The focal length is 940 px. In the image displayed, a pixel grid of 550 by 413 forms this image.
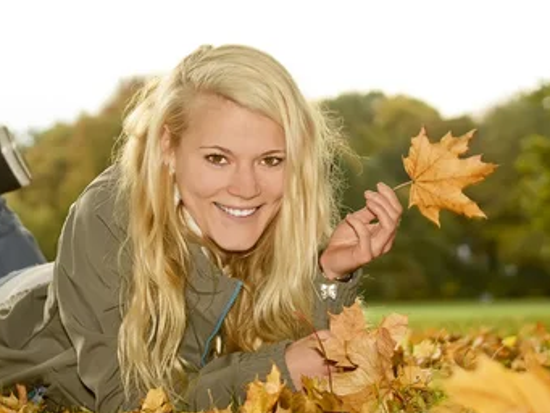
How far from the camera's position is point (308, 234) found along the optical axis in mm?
3154

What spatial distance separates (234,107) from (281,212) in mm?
413

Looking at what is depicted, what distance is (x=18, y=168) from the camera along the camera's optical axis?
4.68 meters

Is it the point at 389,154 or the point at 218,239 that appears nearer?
the point at 218,239

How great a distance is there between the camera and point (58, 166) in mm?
41511

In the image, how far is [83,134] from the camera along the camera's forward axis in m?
40.4

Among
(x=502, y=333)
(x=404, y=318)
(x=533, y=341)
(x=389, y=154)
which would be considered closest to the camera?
(x=404, y=318)

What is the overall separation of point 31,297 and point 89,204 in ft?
1.78

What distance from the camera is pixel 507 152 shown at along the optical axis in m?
46.5

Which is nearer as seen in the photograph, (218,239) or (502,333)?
(218,239)

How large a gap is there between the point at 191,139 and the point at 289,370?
31.3 inches

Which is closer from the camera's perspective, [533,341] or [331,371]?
[331,371]

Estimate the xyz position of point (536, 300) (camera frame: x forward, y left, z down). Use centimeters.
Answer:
(4027, -1099, 397)

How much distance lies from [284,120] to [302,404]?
2.93ft

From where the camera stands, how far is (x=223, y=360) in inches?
111

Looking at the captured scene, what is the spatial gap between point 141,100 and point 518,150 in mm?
45192

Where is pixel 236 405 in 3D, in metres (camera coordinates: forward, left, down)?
(2.70, 0.11, 0.57)

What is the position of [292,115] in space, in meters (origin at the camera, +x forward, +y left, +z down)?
(2.95, -0.06, -0.29)

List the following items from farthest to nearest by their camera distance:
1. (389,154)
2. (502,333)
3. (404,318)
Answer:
(389,154), (502,333), (404,318)

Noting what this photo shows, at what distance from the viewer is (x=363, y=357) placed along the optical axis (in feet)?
8.40

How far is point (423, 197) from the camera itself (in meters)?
2.93

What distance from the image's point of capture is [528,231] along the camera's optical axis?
4155 centimetres

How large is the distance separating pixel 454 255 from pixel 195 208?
135 ft
